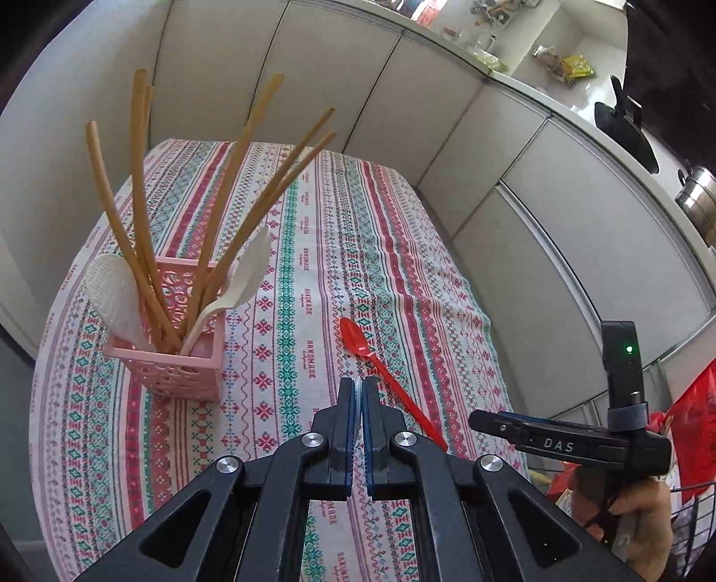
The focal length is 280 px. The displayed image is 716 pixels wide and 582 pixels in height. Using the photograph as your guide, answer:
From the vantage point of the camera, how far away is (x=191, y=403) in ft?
0.652

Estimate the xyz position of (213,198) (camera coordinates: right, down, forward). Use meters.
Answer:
(-0.217, -0.173, 0.343)

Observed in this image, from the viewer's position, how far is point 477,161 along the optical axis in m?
0.847

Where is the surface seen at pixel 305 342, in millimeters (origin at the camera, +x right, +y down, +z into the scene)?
(-55, 29, 279)

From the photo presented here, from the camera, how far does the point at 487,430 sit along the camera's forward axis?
20.0 cm

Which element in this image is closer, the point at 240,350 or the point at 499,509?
the point at 499,509

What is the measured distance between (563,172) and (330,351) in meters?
0.799

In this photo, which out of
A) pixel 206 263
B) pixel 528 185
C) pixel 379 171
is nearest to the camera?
pixel 206 263

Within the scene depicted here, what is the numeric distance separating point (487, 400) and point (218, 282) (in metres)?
0.345

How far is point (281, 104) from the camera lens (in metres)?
0.732

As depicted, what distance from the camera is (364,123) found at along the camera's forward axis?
2.858ft

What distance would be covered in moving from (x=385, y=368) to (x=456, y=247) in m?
0.829

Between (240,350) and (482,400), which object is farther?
(482,400)

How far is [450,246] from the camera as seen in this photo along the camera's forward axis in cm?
101.2

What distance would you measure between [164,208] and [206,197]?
68mm

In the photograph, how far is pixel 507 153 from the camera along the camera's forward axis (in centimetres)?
71.8

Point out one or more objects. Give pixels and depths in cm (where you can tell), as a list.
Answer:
- pink holder (179,354)
- cloth (287,251): 34.5 cm

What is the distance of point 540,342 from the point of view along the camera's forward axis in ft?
2.175
